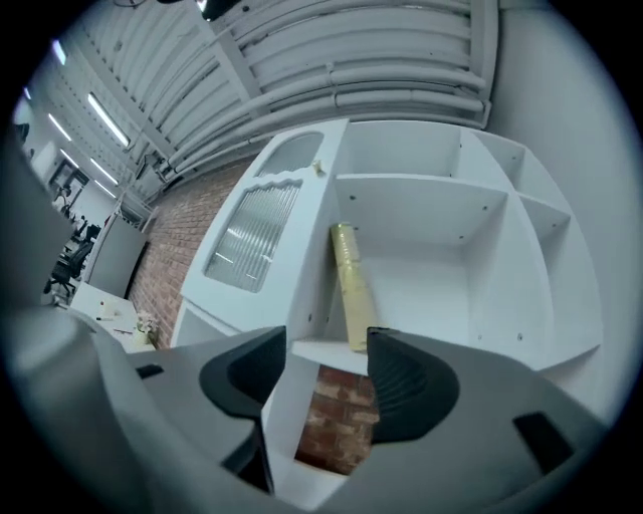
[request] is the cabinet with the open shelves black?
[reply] no, it's white
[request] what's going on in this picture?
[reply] a gripper is in front of a white cabinet with open shelves and a glass-paneled door, with a yellowish cylinder-like item standing in it and an office space off to the left.
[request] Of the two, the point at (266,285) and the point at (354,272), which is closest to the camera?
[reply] The point at (266,285)
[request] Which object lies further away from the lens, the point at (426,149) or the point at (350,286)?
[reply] The point at (426,149)
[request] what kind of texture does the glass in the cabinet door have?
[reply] the glass has a ribbed texture with lines running along it.
